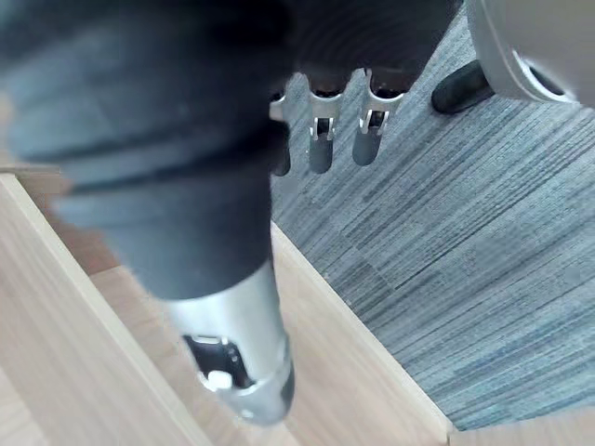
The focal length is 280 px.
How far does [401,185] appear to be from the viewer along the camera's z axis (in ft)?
1.86

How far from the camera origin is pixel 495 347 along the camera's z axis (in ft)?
1.84

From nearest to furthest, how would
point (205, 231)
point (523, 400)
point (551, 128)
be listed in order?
1. point (205, 231)
2. point (551, 128)
3. point (523, 400)

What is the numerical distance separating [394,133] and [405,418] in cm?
59.8

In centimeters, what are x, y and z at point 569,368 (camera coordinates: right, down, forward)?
(52.2, 25.2, 51.2)

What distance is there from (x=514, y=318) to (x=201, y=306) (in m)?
0.68

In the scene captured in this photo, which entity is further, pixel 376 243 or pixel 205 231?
pixel 376 243

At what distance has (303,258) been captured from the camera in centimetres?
69.4

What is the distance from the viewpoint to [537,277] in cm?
50.6

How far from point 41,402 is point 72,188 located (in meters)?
0.60

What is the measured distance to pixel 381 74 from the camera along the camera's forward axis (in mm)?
118

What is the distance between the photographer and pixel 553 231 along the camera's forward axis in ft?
1.58

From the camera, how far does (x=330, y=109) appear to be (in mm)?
159

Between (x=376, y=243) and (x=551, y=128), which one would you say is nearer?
(x=551, y=128)

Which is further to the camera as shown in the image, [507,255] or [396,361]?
[396,361]

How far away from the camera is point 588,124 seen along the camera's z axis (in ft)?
1.41

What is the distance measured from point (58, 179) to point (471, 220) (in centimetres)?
69.7

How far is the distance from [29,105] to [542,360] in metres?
0.76

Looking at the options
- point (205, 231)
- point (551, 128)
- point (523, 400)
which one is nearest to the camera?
point (205, 231)

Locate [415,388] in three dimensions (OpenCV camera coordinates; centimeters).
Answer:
(27.9, 34.6, 62.5)

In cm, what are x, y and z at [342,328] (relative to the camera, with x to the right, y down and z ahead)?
(11.8, 21.2, 62.6)

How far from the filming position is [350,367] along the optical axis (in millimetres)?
634

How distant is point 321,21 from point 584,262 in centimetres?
65.6
